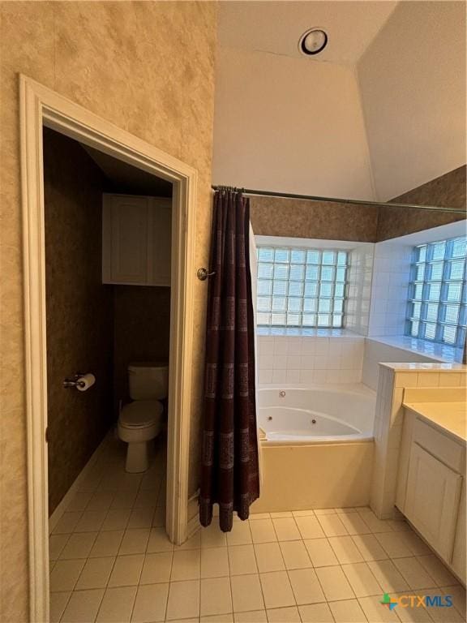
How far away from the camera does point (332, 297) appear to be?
10.2 feet

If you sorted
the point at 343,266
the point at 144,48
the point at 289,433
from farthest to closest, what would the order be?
the point at 343,266 > the point at 289,433 > the point at 144,48

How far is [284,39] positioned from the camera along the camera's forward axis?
66.9 inches

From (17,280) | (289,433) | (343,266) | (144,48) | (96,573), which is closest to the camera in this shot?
(17,280)

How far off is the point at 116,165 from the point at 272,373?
230 centimetres

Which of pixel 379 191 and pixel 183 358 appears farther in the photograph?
pixel 379 191

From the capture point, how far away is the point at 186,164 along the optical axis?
1.24 m

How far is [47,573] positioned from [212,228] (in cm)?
155

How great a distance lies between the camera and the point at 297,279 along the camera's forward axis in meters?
3.09

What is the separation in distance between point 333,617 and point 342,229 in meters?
2.78

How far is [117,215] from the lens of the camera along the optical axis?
7.43 ft

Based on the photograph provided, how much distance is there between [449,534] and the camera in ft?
4.15

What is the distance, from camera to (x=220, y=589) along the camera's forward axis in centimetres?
124

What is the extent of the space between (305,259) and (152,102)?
91.3 inches

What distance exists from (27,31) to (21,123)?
252mm

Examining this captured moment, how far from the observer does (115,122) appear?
96 centimetres

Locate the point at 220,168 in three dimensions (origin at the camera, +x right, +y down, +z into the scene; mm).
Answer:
(-119, -1272, 2344)

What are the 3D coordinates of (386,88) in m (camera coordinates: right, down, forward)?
(1.08, -1.57, 1.86)

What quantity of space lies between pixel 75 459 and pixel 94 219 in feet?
5.85

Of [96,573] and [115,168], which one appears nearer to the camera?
[96,573]

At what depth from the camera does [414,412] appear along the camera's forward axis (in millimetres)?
1545

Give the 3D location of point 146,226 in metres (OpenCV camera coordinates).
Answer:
(-0.76, -0.74, 2.29)

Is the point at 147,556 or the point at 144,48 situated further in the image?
the point at 147,556
